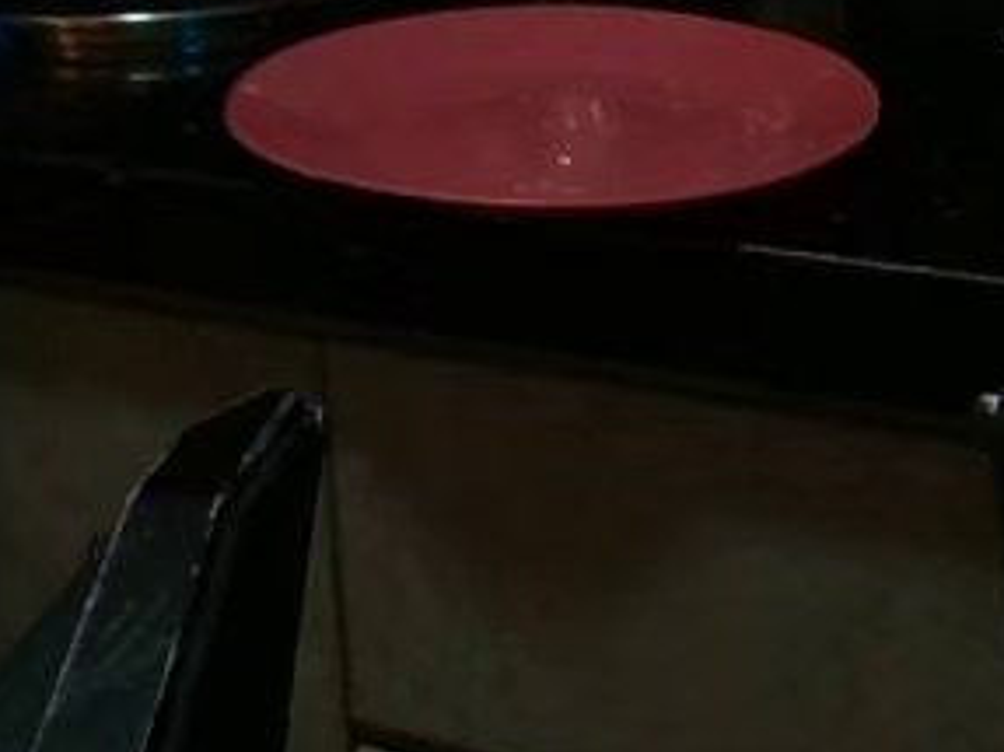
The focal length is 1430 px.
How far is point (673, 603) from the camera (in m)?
0.478
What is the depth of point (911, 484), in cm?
43.1
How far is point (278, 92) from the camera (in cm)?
48.2
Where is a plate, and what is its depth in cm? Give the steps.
Location: (502, 106)
Edges: (229, 108), (876, 108)
Apparent size = 876 - 229 = 647 px
Actual size ≈ 20.8 cm
Distance from the camera = focal length * actual size / apparent size = 1430 * 20.8 / 647 = 46.0 cm
